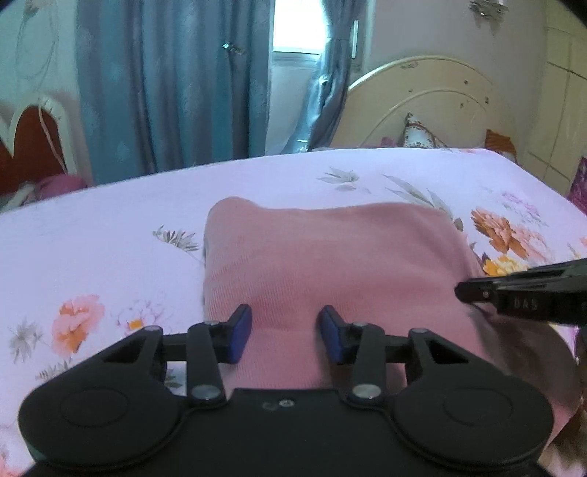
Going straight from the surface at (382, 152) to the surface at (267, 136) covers 84.6 centimeters.
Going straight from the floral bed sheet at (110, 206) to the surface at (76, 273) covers 12.9 centimeters.
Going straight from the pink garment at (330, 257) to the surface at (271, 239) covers 4.6 centimeters.
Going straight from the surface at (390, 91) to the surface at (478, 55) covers 84.8 centimeters.
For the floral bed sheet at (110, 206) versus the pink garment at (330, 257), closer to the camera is the pink garment.
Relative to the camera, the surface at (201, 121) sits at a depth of 105.3 centimeters.
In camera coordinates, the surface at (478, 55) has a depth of 110.9 centimeters.
